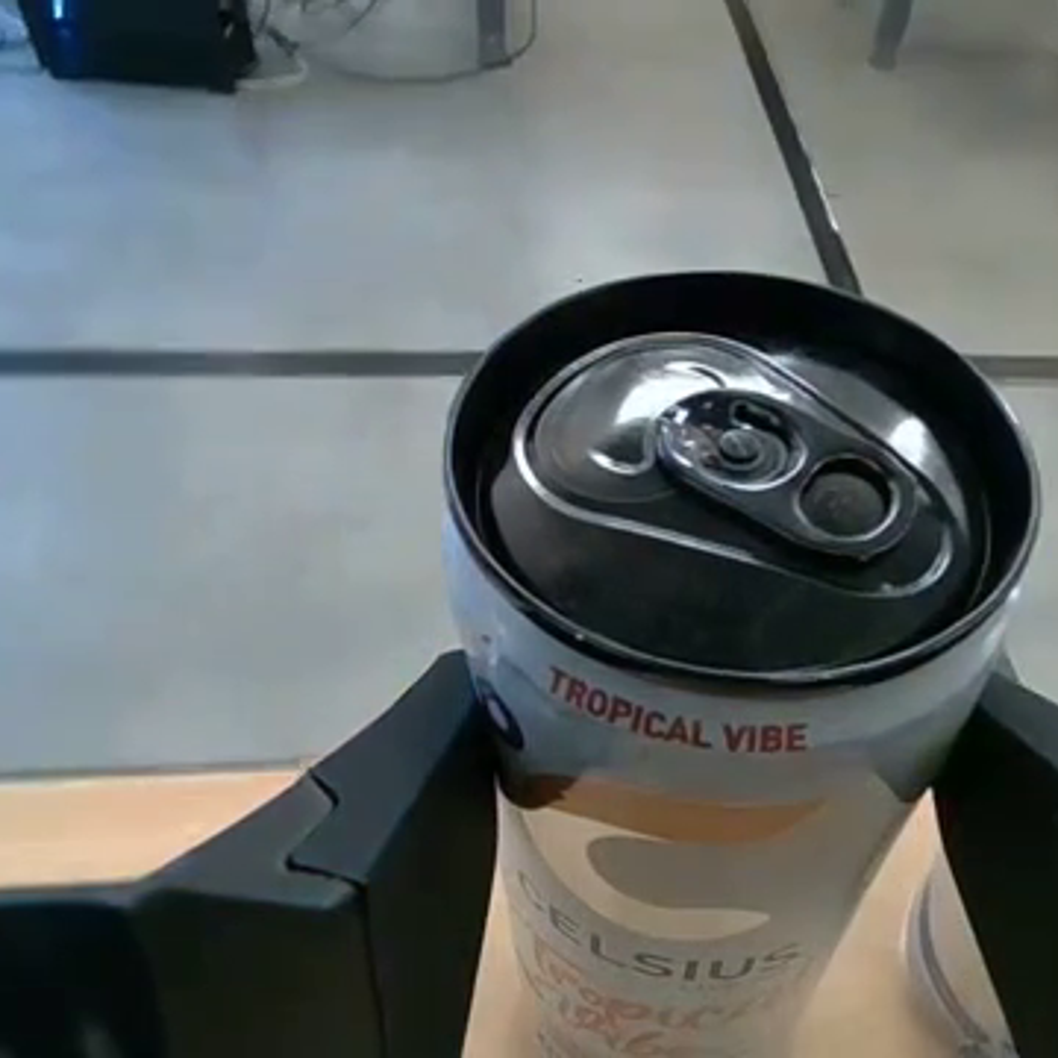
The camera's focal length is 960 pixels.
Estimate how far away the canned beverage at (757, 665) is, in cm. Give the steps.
Actual size ~ 4.6 cm
Edges: (471, 665), (991, 665)
Size in pixels = 991 - 471 = 520 px
Distance = focal length * actual size / size in pixels = 960 * 4.6 / 520 = 8.5 cm
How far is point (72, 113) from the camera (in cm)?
231.7
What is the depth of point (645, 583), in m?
0.08
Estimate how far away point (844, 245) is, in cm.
229.4
